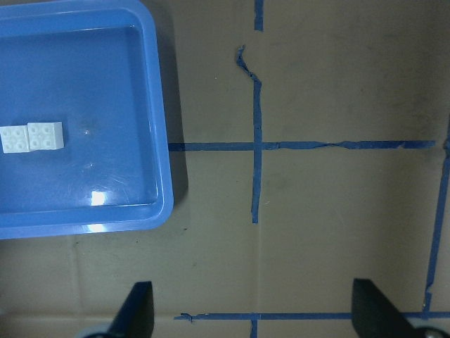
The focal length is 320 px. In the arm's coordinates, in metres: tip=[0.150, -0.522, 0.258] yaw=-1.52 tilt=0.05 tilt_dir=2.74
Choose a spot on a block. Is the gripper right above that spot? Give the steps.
Block: at (46, 135)
Going straight down, the gripper lands at: (241, 185)
Gap right in the image ≈ -0.234 m
Gap up in the image ≈ 0.070 m
Image right, in the arm's axes = (cos(yaw), sin(yaw)) = (cos(-1.52), sin(-1.52)) = (0.051, -0.999)
Image up, in the arm's axes = (-sin(yaw), cos(yaw)) = (0.999, 0.051)
Move = gap right · image right + gap up · image up = -0.234 · (0.051, -0.999) + 0.070 · (0.999, 0.051) = (0.058, 0.237) m
Target = tip + move = (0.150, -0.522) + (0.058, 0.237) = (0.208, -0.285) m
Distance to move = √(0.058² + 0.237²) = 0.244 m
Lined up (within 0.02 m)? 0.244 ≥ 0.02, so no
